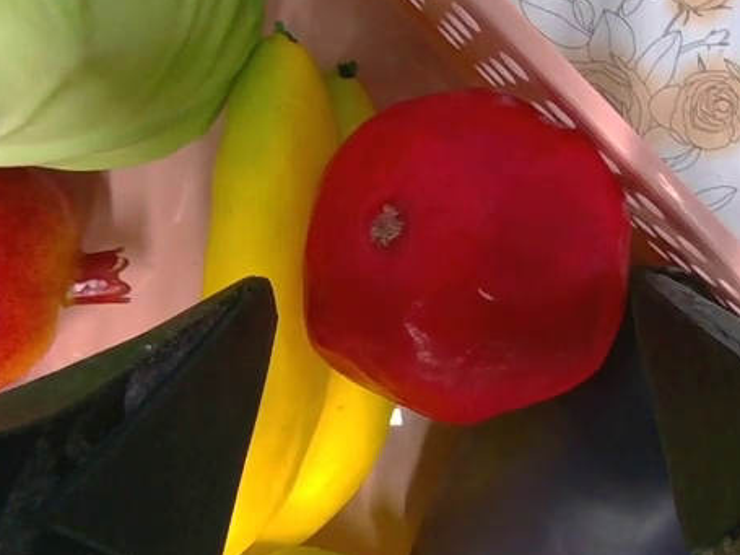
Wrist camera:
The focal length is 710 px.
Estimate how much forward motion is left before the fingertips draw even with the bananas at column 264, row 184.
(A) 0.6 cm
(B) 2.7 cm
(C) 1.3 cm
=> B
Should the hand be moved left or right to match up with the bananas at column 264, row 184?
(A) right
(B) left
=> B
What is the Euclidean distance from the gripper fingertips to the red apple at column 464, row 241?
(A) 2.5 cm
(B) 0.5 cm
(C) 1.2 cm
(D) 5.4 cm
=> A
